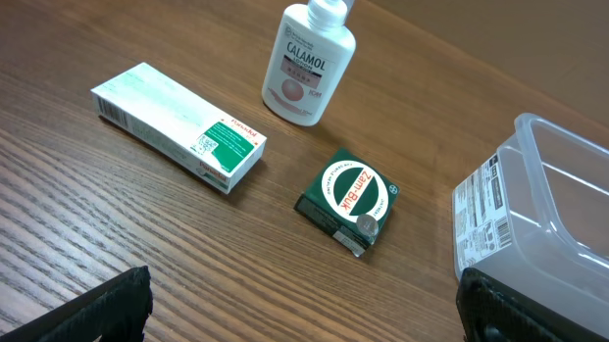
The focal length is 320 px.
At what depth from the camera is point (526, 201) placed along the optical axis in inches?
8.14

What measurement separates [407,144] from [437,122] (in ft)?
0.252

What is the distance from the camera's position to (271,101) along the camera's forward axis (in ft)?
0.983

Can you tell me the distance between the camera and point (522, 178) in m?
0.219

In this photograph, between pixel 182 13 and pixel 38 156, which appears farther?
pixel 182 13

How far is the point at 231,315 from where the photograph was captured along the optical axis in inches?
7.59

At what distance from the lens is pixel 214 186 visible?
0.233m

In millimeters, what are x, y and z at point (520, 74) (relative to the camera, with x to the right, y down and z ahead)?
(376, -168, 547)

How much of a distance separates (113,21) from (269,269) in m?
0.289

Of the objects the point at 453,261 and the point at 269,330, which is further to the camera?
the point at 453,261

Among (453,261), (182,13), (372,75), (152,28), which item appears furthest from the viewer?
(372,75)

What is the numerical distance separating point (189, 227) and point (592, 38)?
25.05 inches

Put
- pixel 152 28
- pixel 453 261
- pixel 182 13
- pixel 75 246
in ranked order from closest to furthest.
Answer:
pixel 75 246 < pixel 453 261 < pixel 152 28 < pixel 182 13

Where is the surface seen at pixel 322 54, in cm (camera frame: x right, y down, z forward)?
(1.4, -9.0, 24.4)

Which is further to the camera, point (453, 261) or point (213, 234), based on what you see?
point (453, 261)

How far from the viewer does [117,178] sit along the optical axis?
21.9 centimetres

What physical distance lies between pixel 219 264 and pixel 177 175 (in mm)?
74

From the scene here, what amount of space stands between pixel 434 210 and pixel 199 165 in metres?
0.215

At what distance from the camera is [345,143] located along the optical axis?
31.4 centimetres

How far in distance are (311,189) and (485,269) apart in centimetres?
13.8

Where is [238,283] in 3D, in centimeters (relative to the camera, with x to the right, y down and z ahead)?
(-4.2, 7.3, 20.5)

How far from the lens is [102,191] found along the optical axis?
211mm

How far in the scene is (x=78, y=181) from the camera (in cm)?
21.0
